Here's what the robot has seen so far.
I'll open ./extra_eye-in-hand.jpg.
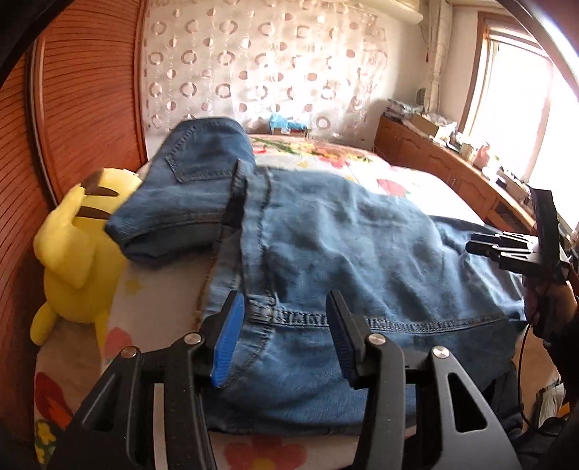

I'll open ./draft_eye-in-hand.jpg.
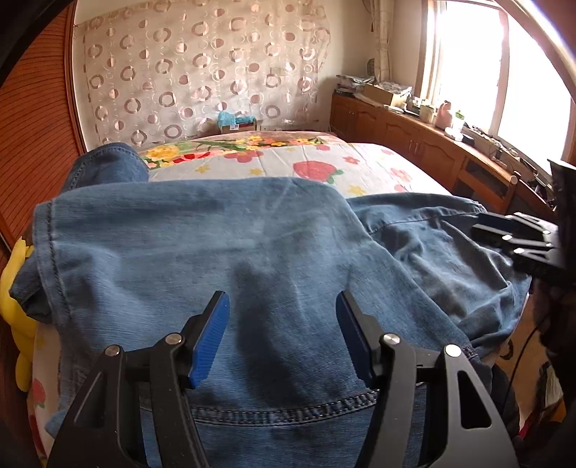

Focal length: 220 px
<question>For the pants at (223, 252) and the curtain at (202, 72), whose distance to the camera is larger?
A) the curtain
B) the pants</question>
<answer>A)</answer>
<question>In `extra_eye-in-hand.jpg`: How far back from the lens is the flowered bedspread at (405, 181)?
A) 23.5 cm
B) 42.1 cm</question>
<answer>B)</answer>
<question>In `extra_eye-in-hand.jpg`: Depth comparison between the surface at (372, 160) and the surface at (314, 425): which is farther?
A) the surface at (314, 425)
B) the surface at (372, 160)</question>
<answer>B)</answer>
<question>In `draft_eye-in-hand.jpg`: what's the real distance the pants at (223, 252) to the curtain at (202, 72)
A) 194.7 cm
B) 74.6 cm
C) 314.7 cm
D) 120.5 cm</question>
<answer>A)</answer>
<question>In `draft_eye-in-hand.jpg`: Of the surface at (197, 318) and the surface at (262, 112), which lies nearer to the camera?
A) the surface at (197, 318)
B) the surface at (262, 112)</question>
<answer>A)</answer>
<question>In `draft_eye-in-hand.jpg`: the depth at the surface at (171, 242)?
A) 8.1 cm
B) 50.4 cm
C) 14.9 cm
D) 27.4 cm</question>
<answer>C)</answer>
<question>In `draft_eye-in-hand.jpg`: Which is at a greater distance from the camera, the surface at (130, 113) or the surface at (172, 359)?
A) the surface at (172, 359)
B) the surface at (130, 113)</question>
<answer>B)</answer>
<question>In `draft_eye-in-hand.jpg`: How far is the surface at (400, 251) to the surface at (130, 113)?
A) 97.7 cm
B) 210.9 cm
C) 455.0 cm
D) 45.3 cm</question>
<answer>B)</answer>
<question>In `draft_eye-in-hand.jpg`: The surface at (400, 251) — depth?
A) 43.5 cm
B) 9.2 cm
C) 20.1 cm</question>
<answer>C)</answer>
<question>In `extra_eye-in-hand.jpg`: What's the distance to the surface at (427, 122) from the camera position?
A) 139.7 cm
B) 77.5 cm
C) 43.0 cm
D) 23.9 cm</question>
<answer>A)</answer>
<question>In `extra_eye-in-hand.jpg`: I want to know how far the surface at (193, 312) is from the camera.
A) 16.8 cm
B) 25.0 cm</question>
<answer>A)</answer>
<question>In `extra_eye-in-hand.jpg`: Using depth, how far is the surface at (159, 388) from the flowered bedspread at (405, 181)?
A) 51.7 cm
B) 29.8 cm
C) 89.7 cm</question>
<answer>A)</answer>
